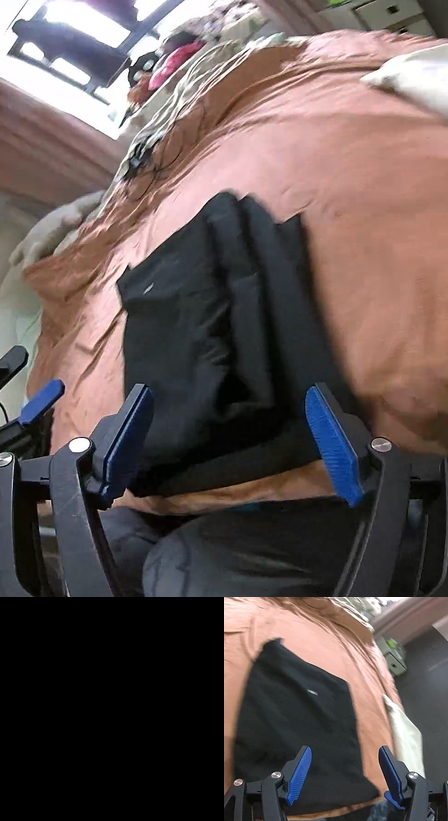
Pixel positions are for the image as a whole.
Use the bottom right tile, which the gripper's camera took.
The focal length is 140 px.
depth of the black garment located at x=298, y=717
[cm] Round it. Answer in JSON.
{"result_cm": 26}
Give me the range from the camera to the spot at x=346, y=674. [cm] Round it. Answer in JSON.
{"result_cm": 47}
camera to the spot at x=442, y=768 distance pls
[cm] Round it. Answer in JSON.
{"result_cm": 102}
distance camera the cream cloth located at x=405, y=735
[cm] Round it. Answer in JSON.
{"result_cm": 54}
